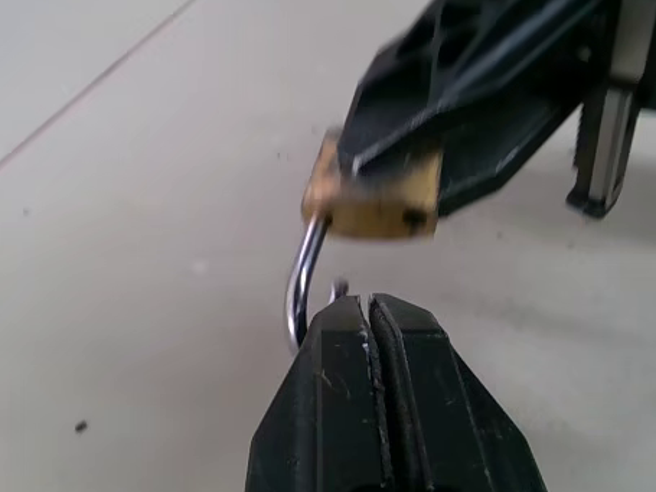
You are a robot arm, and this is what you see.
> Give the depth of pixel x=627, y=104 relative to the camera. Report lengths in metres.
0.133
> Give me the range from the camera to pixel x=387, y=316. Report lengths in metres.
0.084
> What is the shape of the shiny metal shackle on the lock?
The shackle is curved like a hook or the letter U.
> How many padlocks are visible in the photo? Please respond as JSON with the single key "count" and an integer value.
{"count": 1}
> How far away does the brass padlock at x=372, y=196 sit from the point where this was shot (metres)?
0.094
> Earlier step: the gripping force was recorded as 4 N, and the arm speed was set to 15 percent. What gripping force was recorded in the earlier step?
The recorded gripping force was 4 N.
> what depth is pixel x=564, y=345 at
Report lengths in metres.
0.192
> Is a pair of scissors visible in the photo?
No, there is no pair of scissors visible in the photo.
